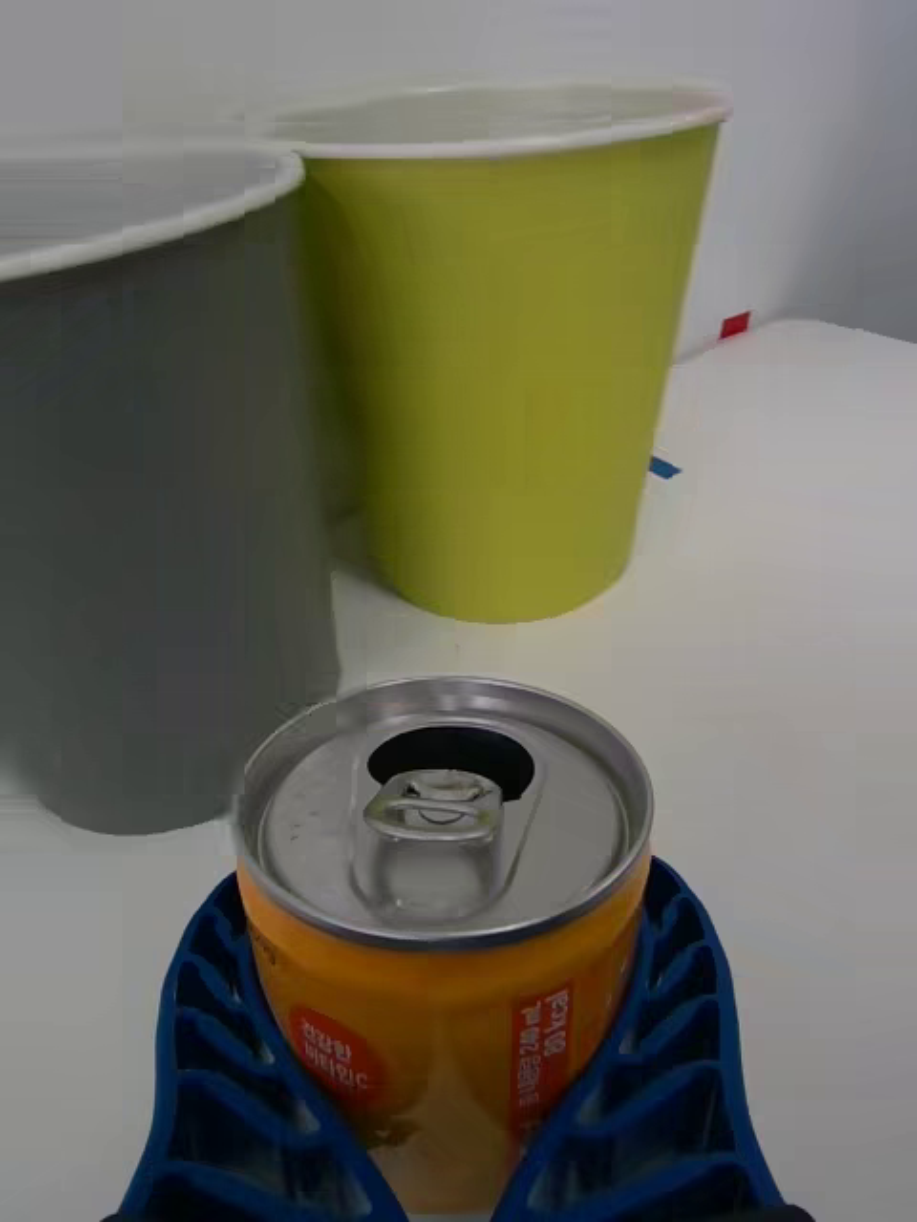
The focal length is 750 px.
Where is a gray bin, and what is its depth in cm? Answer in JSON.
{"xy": [163, 554], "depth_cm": 23.8}
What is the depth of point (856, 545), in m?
0.442
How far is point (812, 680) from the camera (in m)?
0.362
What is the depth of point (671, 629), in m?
0.398
